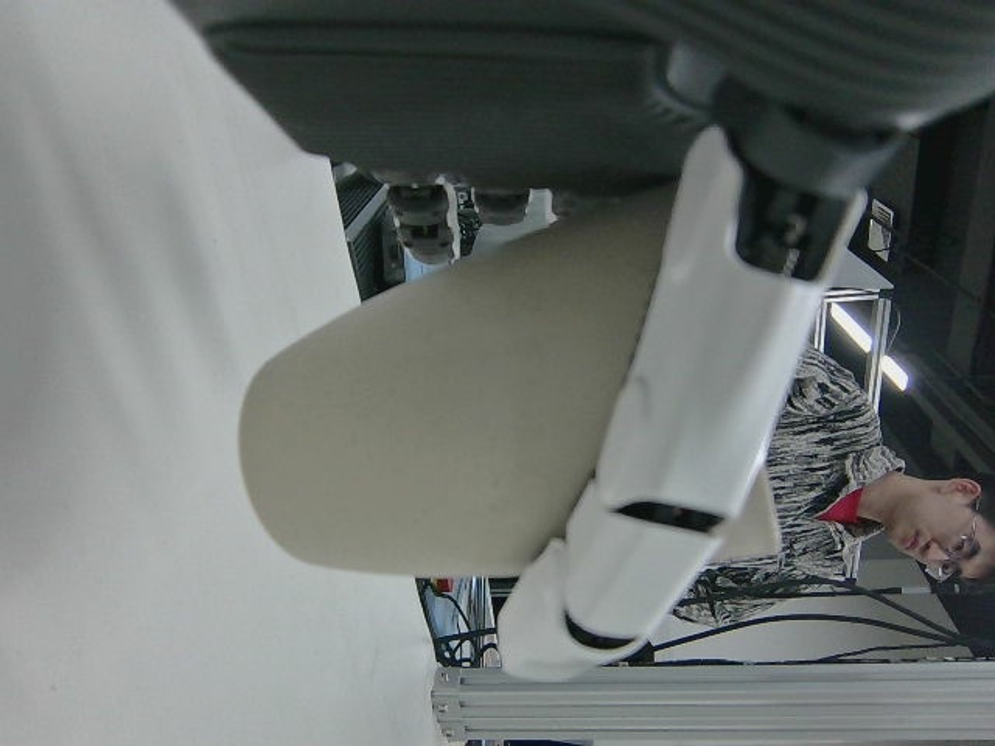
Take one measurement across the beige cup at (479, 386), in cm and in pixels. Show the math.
Physical span ≈ 5.1 cm
Opposite edges: (434, 274), (544, 544)
Apparent span = √((544 - 434)² + (544 - 274)²) = 292 px
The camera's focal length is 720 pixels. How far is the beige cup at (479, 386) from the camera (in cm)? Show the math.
Depth = focal length · physical span / apparent span = 720 · 5.1 / 292 = 12.6 cm
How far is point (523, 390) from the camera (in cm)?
11.4
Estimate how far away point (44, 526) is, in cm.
21.6
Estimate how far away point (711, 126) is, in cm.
8.1
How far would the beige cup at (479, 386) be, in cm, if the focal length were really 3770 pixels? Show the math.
Depth = focal length · physical span / apparent span = 3770 · 5.1 / 292 = 65.8 cm
